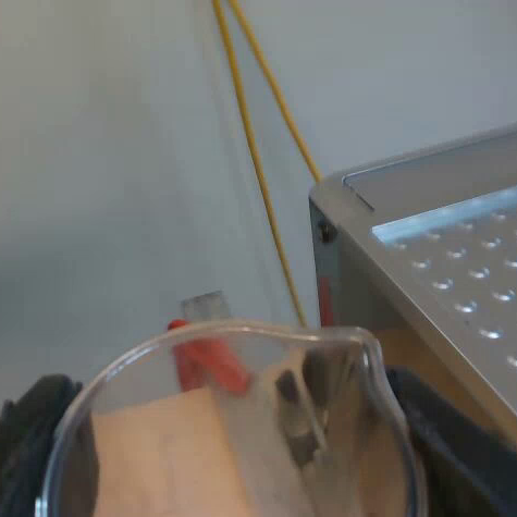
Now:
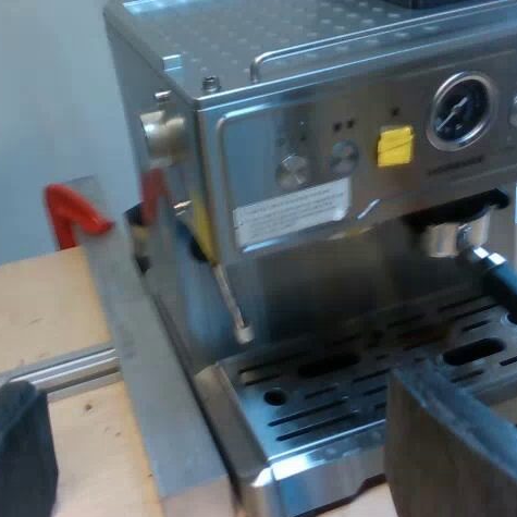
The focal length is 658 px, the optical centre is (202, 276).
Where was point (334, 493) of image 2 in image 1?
out of view
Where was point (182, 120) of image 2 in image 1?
out of view
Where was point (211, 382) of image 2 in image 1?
out of view
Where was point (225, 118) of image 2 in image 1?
out of view
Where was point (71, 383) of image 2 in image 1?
out of view
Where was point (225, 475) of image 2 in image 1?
out of view
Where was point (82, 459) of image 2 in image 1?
out of view
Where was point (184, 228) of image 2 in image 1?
out of view
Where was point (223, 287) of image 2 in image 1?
out of view
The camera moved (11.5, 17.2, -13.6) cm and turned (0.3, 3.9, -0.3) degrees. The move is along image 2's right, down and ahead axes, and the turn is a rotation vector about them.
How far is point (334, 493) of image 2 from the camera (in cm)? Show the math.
Same point in image 1: out of view, so can't triangulate
Depth ~ 47.5 cm
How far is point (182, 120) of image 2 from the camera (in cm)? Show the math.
Same point in image 1: out of view, so can't triangulate
Depth ~ 34.5 cm
